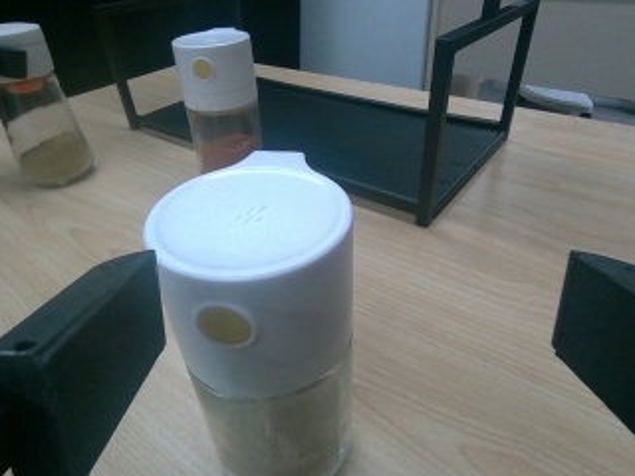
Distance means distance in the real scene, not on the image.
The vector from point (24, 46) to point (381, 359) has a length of 397 mm.
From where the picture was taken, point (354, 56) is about 1929 mm away.
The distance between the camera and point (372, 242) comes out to 342 mm.
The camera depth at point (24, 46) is 374 mm.
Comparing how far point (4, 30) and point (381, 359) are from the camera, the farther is point (4, 30).
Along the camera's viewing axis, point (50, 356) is 57 mm out.
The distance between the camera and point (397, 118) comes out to 528 mm.
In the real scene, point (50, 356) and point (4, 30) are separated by 444 mm, point to point.
